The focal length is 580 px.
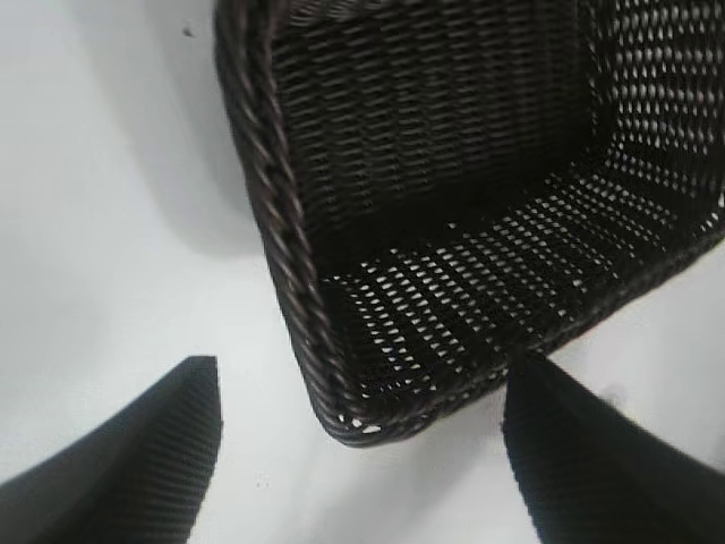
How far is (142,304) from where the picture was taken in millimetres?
287

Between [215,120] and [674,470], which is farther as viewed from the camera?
[215,120]

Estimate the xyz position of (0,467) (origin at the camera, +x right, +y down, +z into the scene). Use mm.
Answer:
(-172, 98, 275)

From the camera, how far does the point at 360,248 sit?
34.8 cm

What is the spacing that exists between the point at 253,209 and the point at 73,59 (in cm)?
11.9

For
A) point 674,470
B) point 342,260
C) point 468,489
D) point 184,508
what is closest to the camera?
point 674,470

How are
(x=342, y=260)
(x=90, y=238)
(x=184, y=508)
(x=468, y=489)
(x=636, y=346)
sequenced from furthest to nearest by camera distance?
(x=636, y=346), (x=468, y=489), (x=342, y=260), (x=90, y=238), (x=184, y=508)

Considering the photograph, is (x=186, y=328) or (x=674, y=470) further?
(x=186, y=328)

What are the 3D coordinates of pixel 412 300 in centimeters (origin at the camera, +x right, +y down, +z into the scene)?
(2.5, 2.4, 32.9)

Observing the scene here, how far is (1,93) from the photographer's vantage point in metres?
0.235

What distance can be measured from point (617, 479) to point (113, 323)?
0.839 feet

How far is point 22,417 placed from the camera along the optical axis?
0.895ft

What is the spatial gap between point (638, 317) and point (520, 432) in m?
0.527

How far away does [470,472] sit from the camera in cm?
48.6

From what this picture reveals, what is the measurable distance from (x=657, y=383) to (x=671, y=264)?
34.2 cm

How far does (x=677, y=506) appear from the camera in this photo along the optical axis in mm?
68

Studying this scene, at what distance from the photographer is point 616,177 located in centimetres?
42.1

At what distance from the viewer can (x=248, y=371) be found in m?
0.331

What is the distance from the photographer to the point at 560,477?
0.328 feet

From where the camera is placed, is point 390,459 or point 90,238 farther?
point 390,459

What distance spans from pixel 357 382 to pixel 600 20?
0.997ft

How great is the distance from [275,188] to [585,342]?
437 mm

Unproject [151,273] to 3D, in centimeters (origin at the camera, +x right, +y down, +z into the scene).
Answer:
(-10.6, 0.8, 28.6)
